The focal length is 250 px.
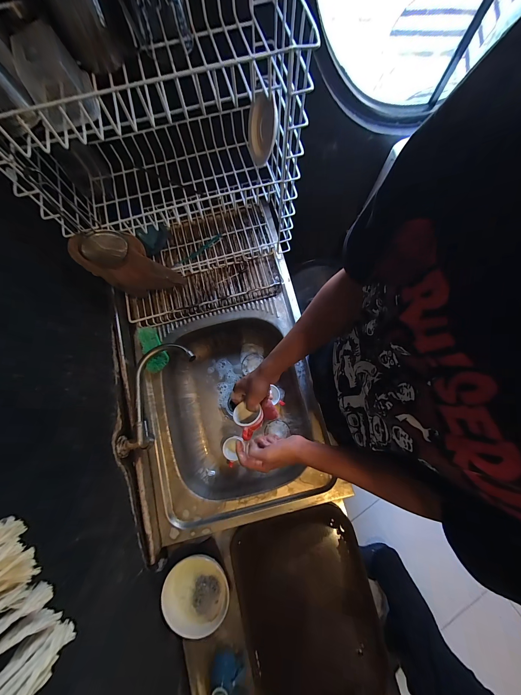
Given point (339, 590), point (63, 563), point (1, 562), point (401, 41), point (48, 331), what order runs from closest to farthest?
point (1, 562)
point (63, 563)
point (48, 331)
point (339, 590)
point (401, 41)

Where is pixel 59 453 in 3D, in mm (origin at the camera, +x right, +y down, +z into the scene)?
(-342, 181, 432)

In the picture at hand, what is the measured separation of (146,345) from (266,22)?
692 mm

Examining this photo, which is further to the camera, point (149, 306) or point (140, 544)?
point (149, 306)

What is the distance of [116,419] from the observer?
1.861 feet

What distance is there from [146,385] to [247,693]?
738 millimetres

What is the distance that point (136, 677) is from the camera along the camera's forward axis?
52.2cm

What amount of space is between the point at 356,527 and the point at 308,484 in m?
0.990

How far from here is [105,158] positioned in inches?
22.17

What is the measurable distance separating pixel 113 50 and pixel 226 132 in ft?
0.842

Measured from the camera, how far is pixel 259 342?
2.745 feet

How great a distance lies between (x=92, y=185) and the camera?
592 millimetres

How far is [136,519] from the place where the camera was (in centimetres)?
55.6

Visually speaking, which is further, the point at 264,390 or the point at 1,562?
the point at 264,390

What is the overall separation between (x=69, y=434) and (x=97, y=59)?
1.968 feet

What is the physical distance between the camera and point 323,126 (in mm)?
659

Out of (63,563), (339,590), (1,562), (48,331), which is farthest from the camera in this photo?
(339,590)

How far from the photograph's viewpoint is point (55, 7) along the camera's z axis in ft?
1.080

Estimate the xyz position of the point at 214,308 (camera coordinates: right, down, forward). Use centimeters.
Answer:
(-13.3, -11.3, 73.3)

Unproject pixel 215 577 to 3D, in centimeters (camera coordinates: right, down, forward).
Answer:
(-10.5, 53.9, 59.5)

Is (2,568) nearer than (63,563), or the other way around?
(2,568)

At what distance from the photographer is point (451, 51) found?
1523 millimetres

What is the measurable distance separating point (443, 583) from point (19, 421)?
187.6 cm
